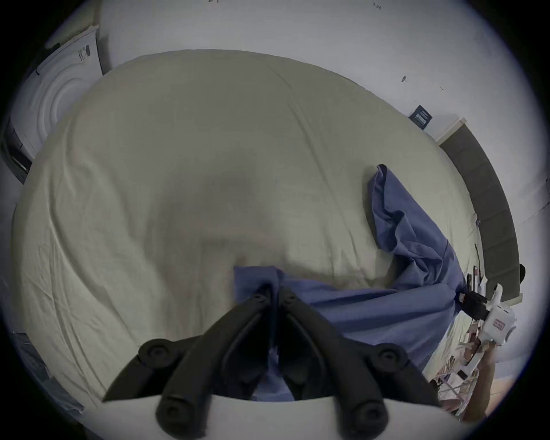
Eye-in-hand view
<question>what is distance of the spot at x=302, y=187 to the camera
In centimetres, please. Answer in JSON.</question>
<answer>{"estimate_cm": 19.0}</answer>
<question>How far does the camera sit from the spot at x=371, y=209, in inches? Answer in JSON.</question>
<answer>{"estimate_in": 8.1}</answer>
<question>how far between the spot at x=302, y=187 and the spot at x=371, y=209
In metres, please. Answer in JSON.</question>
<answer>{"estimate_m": 0.108}</answer>
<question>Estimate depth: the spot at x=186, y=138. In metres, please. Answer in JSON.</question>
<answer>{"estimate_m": 0.175}</answer>
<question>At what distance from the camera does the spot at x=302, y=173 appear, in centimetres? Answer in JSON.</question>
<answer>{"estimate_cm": 19.8}</answer>
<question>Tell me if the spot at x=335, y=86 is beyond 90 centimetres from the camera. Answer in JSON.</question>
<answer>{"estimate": false}</answer>
